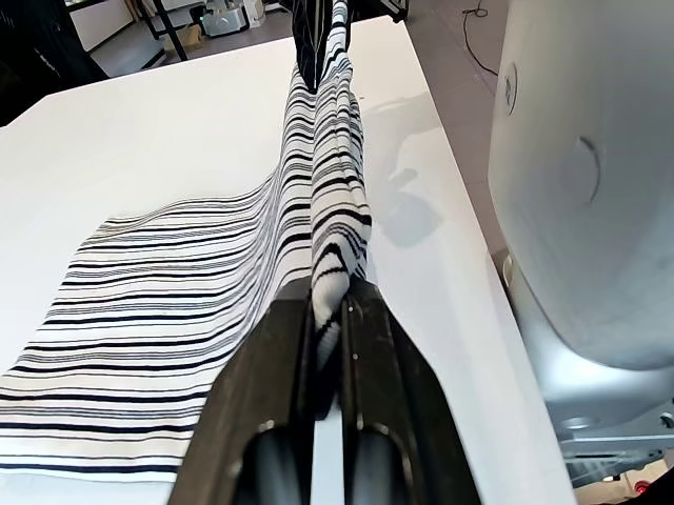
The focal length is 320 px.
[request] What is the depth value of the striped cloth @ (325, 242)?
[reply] 3.1 inches
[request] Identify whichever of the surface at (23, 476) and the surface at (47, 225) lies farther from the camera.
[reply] The surface at (47, 225)
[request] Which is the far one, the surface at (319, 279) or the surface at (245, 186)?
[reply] The surface at (245, 186)
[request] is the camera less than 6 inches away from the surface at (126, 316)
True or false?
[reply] False
